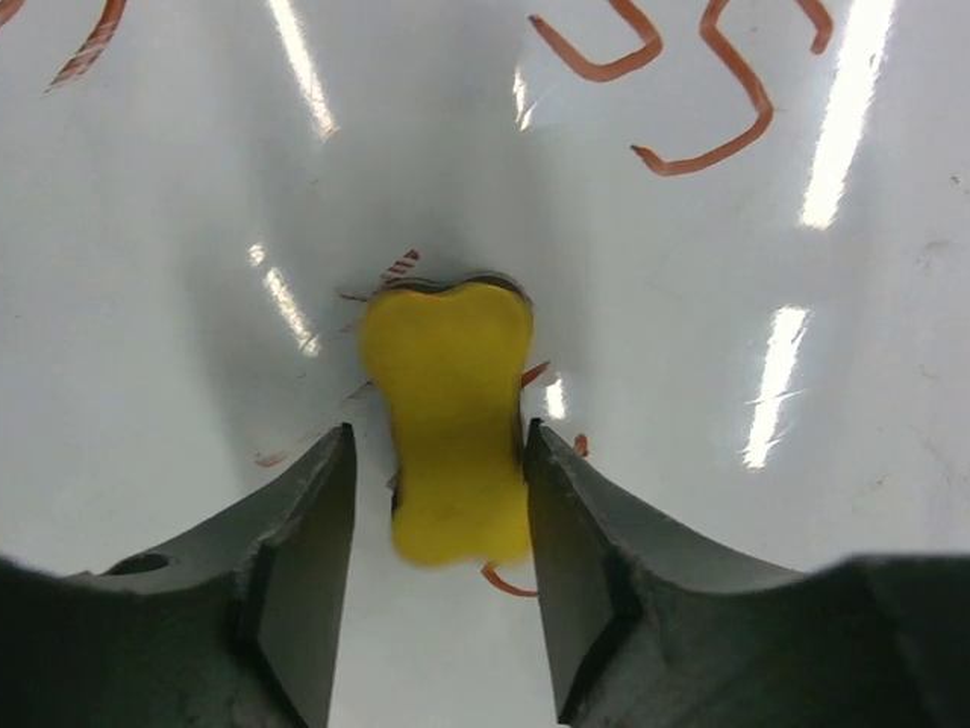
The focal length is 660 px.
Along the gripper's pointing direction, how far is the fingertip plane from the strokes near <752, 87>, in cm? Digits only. 4.9
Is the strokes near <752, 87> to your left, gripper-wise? No
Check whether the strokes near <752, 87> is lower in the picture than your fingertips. No
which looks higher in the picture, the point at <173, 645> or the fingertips The fingertips
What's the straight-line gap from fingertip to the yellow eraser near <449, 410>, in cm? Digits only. 1.6
